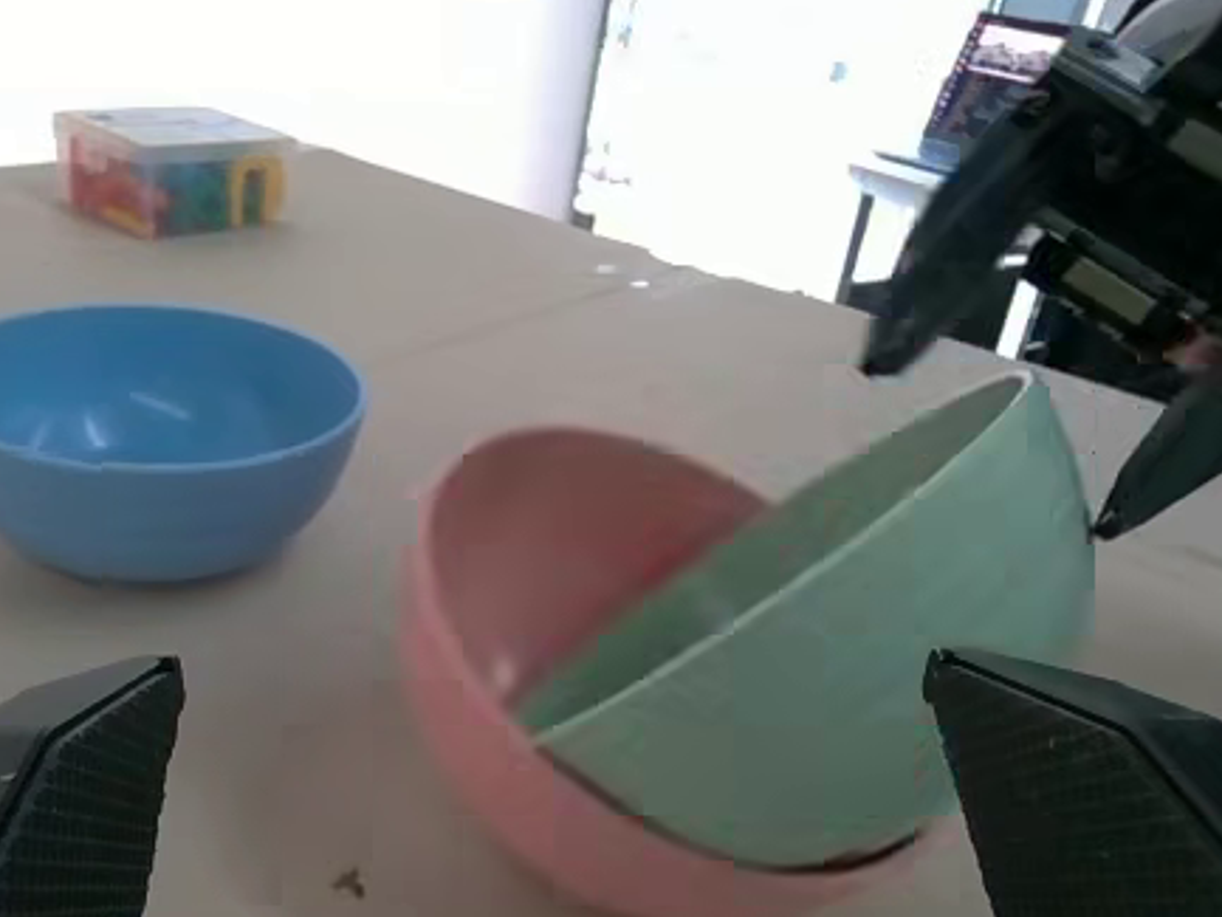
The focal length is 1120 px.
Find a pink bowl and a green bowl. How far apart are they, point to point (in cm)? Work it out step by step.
Pink bowl: at (554, 526), depth ≈ 30.7 cm
Green bowl: at (749, 709), depth ≈ 19.3 cm
Difference in the image plane ≈ 4.6 cm
Depth difference = 30.7 - 19.3 = 11.4 cm
Straight-line distance = √(difference in the image plane² + depth difference²) = √(4.6² + 11.4²) = 12.3 cm
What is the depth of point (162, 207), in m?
0.683
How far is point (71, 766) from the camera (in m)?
0.077
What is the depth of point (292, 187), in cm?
84.1
